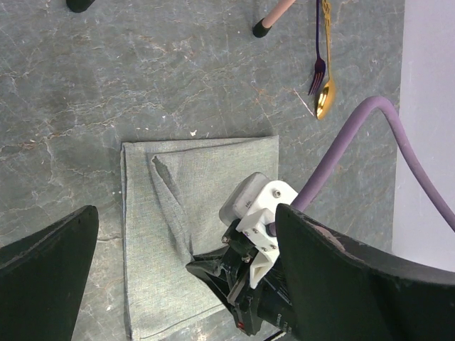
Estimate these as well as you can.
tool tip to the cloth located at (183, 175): 0.24 meters
